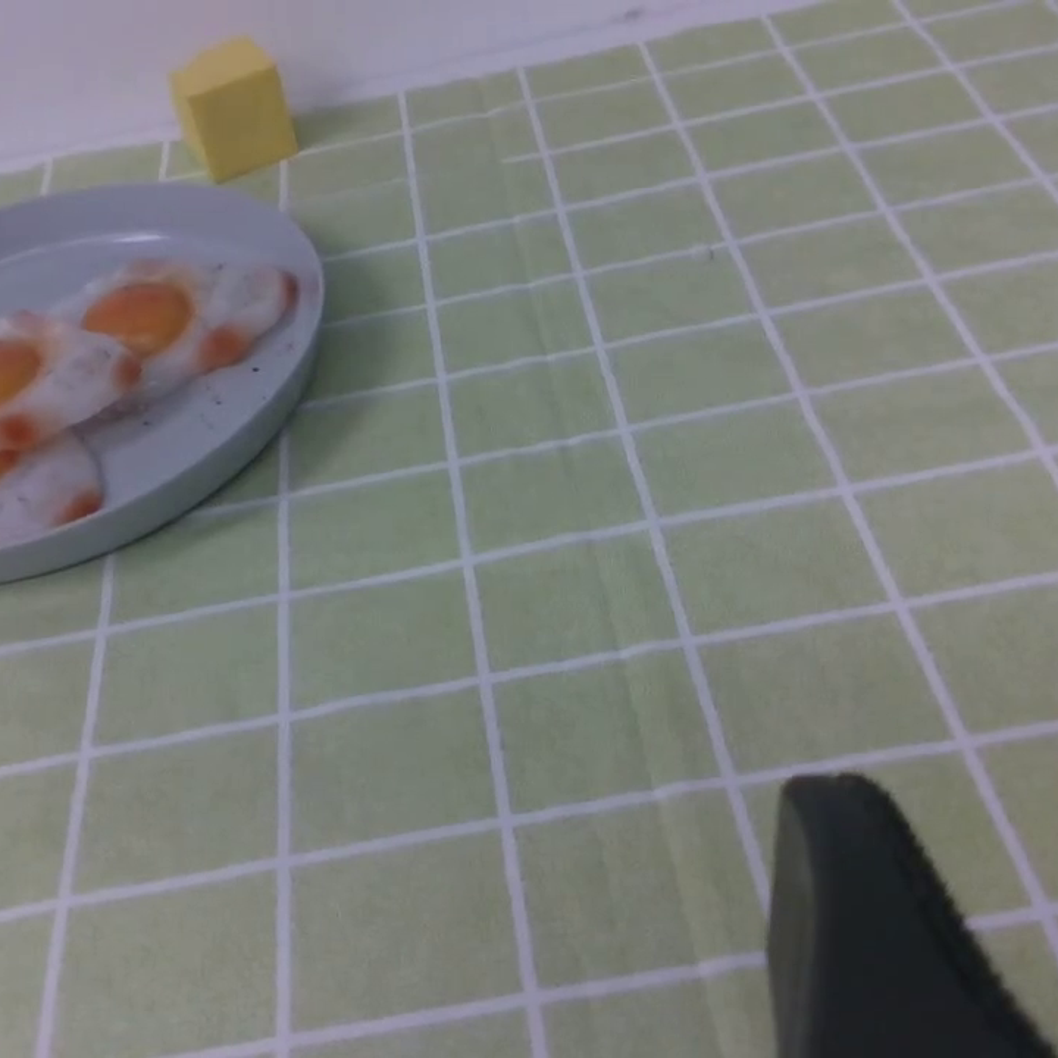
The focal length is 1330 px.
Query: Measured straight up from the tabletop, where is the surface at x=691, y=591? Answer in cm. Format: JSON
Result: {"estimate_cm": 0.0}
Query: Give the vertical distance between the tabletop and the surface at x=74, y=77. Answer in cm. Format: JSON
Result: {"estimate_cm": 2.8}
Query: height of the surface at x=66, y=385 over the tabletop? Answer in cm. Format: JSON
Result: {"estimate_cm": 2.2}
